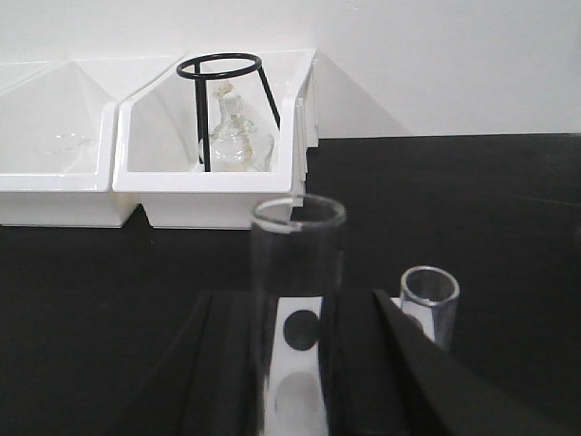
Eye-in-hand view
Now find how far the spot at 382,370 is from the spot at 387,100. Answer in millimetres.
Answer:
About 518 mm, straight-line.
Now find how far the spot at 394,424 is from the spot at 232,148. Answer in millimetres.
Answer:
About 414 mm, straight-line.
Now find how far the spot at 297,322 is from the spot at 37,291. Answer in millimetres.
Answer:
About 351 mm, straight-line.
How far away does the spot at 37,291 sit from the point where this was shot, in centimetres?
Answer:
About 38.0 cm from the camera.
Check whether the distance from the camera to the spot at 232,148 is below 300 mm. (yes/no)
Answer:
No
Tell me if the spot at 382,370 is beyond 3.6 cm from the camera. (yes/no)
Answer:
Yes
